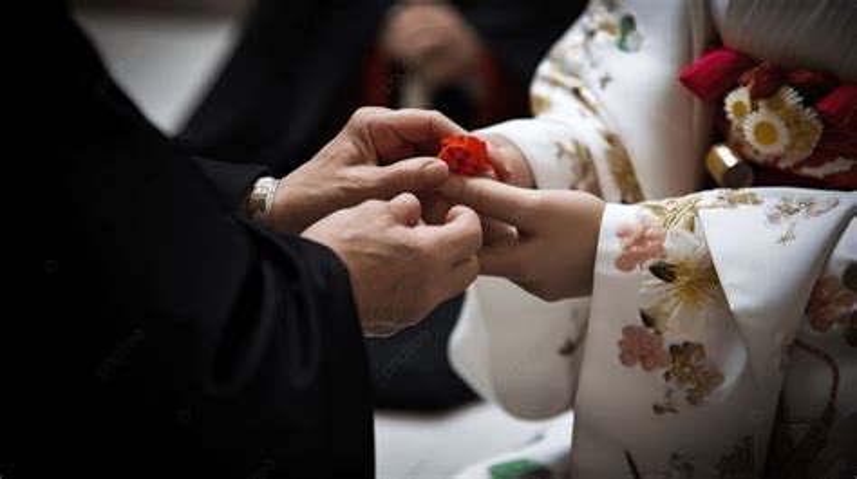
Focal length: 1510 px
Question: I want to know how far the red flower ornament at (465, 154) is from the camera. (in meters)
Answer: Close to 1.022 meters.

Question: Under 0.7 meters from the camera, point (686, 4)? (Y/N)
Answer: N

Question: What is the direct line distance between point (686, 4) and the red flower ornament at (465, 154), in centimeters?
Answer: Best guess: 22.2 centimeters.

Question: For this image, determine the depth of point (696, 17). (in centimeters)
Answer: It's about 111.0 centimeters away.

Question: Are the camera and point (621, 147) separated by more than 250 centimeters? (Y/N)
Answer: N

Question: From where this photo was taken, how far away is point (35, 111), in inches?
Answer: Point (35, 111) sits about 33.7 inches away.

